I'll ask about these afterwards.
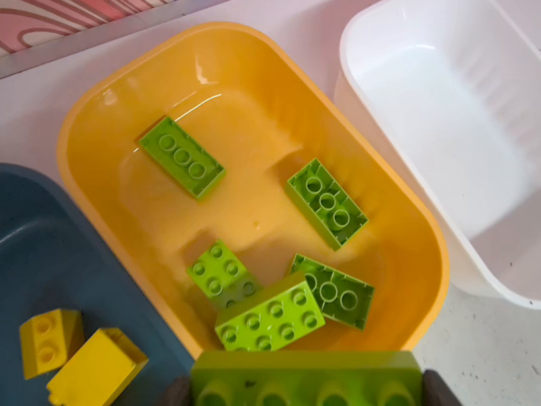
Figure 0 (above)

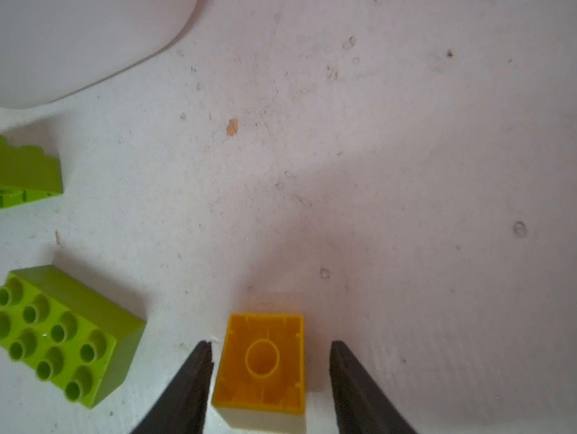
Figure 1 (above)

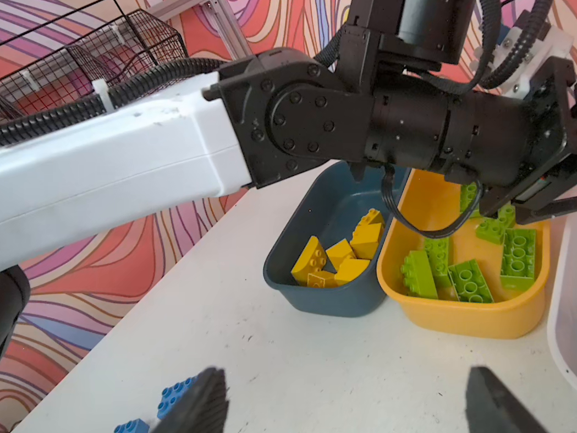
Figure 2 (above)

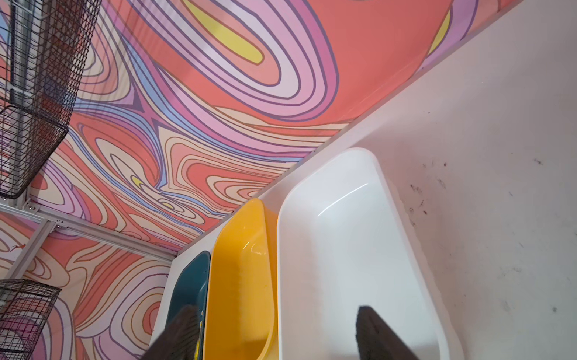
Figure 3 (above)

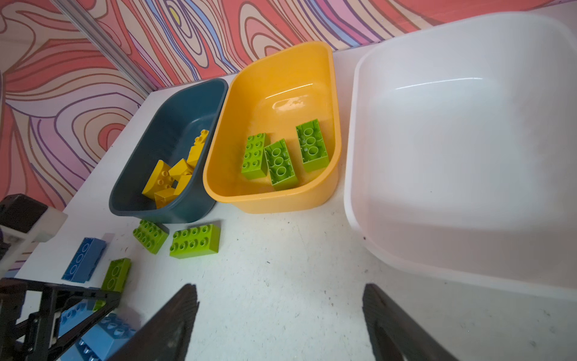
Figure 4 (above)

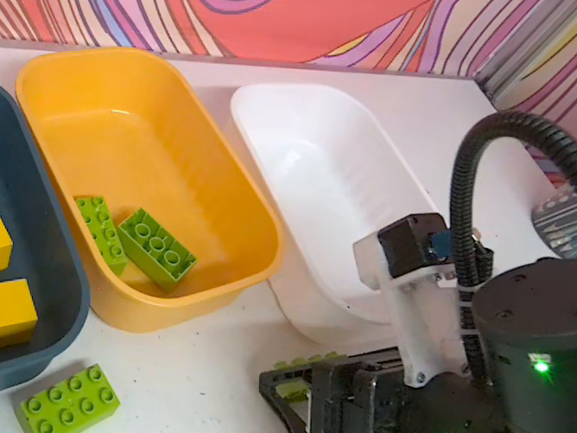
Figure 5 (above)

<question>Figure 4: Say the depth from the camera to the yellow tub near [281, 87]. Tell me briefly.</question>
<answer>Looks like 36.2 cm.</answer>
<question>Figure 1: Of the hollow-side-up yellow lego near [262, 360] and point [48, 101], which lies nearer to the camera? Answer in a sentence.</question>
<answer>The hollow-side-up yellow lego near [262, 360] is nearer.</answer>
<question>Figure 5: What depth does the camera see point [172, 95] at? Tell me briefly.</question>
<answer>Approximately 54.5 cm.</answer>
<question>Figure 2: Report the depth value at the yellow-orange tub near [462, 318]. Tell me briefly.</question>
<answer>Close to 32.5 cm.</answer>
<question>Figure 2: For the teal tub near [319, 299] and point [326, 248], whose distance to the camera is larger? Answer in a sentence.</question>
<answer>Point [326, 248] is further.</answer>
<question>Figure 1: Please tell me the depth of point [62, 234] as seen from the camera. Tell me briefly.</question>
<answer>Close to 11.9 cm.</answer>
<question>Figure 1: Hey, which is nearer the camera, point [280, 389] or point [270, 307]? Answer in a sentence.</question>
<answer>That's point [280, 389].</answer>
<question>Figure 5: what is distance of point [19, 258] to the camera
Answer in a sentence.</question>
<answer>Its depth is about 41.0 cm.</answer>
